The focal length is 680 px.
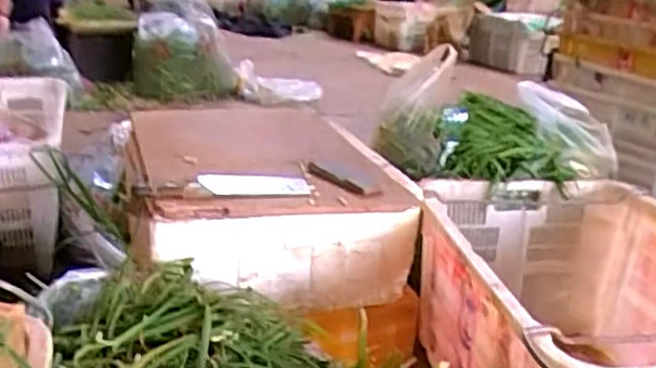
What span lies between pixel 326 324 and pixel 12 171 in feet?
3.04

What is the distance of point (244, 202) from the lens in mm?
1080

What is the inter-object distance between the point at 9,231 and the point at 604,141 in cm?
142.7

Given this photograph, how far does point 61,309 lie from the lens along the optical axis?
3.480 feet

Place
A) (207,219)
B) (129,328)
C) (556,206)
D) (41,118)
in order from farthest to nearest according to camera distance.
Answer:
(41,118), (556,206), (207,219), (129,328)

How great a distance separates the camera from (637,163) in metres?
2.23

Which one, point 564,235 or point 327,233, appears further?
point 564,235

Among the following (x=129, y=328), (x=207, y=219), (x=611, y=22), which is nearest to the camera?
(x=129, y=328)

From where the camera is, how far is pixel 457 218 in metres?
1.43

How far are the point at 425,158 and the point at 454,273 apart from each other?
1.224 feet

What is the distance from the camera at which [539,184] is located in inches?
54.69

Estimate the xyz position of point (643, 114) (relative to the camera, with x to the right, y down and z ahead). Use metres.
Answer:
(1.045, -0.231, 2.251)

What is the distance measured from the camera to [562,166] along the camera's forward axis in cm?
142.0

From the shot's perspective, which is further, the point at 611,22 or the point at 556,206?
the point at 611,22

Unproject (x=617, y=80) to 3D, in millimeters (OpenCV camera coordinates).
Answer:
(944, -337, 2216)

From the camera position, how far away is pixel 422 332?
1.35 m

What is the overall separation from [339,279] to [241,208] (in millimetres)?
262

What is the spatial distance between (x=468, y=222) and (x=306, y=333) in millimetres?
549

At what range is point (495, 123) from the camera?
143.5 centimetres

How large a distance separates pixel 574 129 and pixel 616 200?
0.588ft

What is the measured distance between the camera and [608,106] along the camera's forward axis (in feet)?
7.67

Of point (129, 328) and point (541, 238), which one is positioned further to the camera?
point (541, 238)

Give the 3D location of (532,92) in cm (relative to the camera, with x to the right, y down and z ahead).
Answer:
(47.0, -21.1, 156.4)
